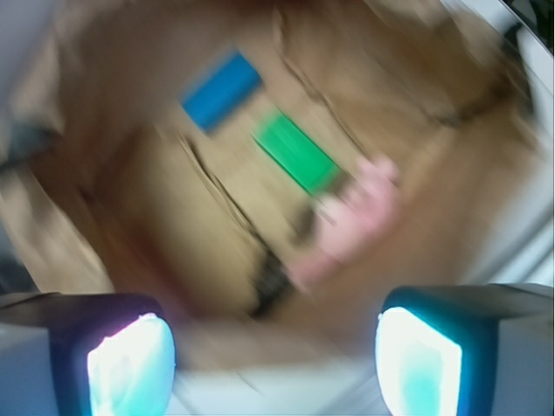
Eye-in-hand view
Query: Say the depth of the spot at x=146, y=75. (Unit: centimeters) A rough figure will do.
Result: approximately 22 centimeters
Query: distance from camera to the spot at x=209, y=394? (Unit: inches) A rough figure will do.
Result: approximately 9 inches
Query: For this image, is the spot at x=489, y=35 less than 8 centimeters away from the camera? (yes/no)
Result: no
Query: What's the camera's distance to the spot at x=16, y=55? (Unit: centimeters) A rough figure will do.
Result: approximately 24 centimeters
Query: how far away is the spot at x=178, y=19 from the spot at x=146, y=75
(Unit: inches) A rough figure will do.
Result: approximately 2 inches
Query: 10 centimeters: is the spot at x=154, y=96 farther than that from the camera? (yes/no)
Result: yes
